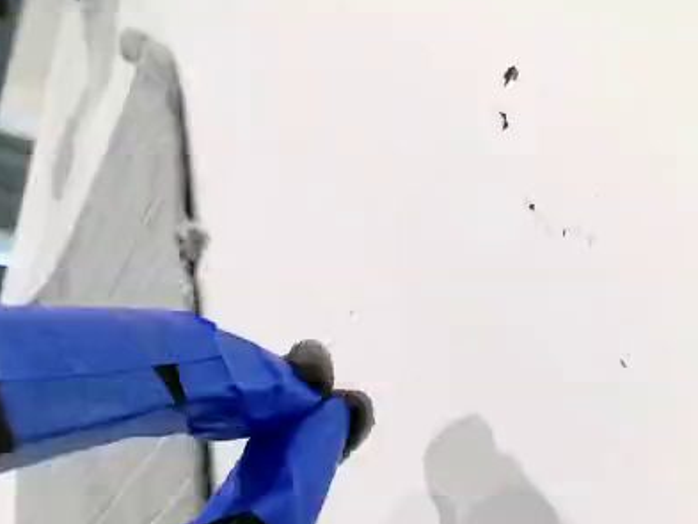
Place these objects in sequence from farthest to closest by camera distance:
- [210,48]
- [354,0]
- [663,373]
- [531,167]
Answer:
[210,48] > [354,0] > [531,167] > [663,373]

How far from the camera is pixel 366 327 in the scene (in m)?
0.181

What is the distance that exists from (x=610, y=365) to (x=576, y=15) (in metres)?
0.063

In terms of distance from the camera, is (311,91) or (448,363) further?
(311,91)

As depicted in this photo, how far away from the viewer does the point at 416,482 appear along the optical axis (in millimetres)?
156

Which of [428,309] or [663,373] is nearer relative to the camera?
[663,373]

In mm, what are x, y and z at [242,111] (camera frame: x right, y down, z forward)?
(-35, -49, 271)

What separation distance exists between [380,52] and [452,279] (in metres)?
0.068

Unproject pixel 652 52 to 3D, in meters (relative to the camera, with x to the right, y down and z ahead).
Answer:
(0.048, -0.033, 0.126)

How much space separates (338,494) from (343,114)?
95mm

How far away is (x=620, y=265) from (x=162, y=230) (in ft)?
0.730

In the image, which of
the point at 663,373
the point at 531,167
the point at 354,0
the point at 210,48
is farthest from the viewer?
the point at 210,48

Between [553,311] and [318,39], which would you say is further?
[318,39]

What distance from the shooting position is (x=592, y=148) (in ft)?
0.437

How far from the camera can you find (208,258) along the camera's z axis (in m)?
0.271

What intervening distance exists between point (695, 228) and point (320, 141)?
0.399 feet

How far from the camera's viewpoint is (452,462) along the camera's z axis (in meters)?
0.148

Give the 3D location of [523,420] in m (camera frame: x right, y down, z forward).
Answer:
(0.030, 0.027, 0.135)

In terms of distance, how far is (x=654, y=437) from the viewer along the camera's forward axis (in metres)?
0.112

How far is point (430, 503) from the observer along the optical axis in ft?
0.496

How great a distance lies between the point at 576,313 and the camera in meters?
0.130

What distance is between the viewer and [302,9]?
24.4cm
